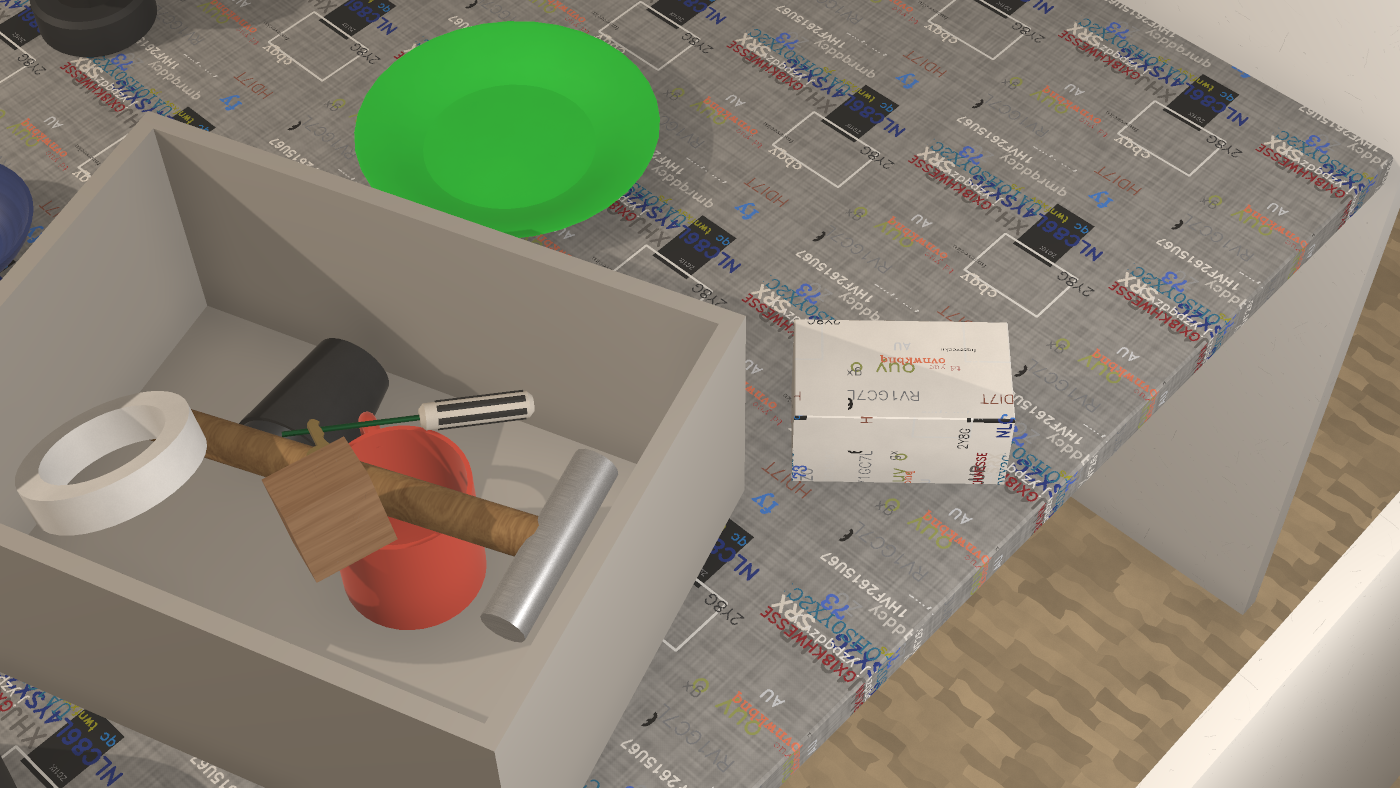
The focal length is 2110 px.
camera depth of pixel x=875, y=719	1.90 m
estimated depth of the screwdriver @ x=454, y=413	1.23 m
camera-nearest of the hammer @ x=458, y=515 and the plate @ x=509, y=126	the hammer
pixel x=147, y=708 depth value	1.18 m
pixel x=742, y=490 z-depth	1.32 m
nearest pick (pixel x=375, y=603, pixel x=841, y=130)	pixel x=375, y=603
